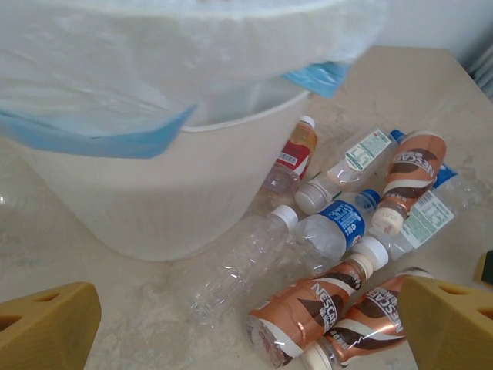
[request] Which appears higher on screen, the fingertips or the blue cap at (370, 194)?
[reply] the blue cap at (370, 194)
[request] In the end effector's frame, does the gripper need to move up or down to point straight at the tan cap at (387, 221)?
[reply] down
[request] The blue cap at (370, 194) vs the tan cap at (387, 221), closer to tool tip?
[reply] the tan cap
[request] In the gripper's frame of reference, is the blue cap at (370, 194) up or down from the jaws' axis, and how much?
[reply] 0.117 m down
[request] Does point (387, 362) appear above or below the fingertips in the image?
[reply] below
